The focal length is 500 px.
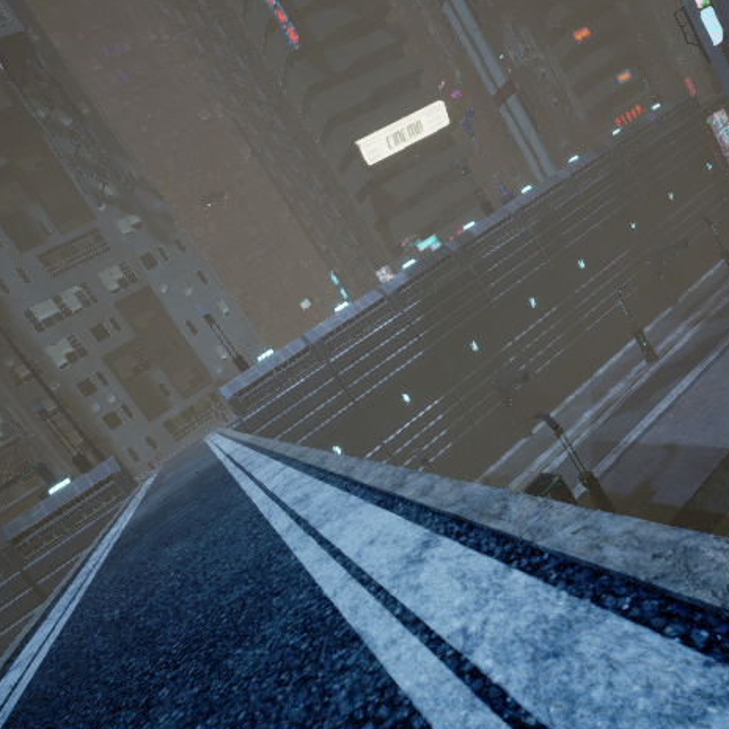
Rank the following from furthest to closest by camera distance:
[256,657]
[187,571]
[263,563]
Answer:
[187,571] → [263,563] → [256,657]

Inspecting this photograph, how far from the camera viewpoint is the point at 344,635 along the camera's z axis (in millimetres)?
2525

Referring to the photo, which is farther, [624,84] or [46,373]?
[624,84]

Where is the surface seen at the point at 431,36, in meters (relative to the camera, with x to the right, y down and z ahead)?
(8.02, -37.96, 59.59)

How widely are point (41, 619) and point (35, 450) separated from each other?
31.8 metres

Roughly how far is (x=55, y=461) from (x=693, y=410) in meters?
40.4

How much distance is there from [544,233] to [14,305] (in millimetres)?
38594

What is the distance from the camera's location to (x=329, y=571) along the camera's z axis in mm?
3332

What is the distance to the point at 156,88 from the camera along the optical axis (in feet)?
222

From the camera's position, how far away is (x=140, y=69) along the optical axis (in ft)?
221

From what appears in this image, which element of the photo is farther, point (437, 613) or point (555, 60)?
point (555, 60)

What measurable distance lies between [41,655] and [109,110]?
2915 inches

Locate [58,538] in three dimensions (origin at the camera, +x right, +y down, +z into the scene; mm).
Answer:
(-15186, 8763, 26029)

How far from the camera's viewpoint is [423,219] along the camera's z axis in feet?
153

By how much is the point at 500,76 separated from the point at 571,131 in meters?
16.9

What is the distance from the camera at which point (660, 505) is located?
19894 millimetres

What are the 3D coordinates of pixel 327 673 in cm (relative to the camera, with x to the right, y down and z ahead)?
(-17, 146, 233)

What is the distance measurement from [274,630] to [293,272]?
71240mm

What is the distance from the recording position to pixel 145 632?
450cm

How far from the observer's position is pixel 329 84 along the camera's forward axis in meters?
46.3

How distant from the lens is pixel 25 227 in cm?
4031

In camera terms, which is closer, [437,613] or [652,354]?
[437,613]

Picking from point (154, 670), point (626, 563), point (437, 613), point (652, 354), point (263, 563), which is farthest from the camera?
point (652, 354)
